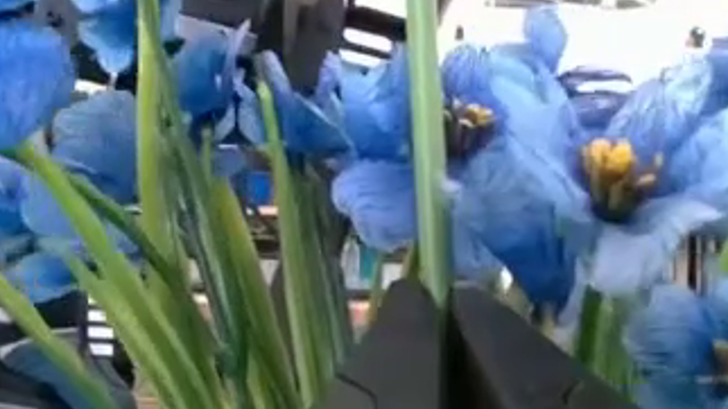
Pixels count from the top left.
Prompt: What's the camera's distance to the point at (437, 351), in inches? Round it. Leave out the unit.
Response: 3

Prompt: From this vantage point, how far off is the point at (439, 407), in inches? Round it. Leave out the unit.
Response: 3

Prompt: How far into the scene is the point at (480, 335), counting from the camera, in inches? Round it. Leave out the unit.
Response: 3

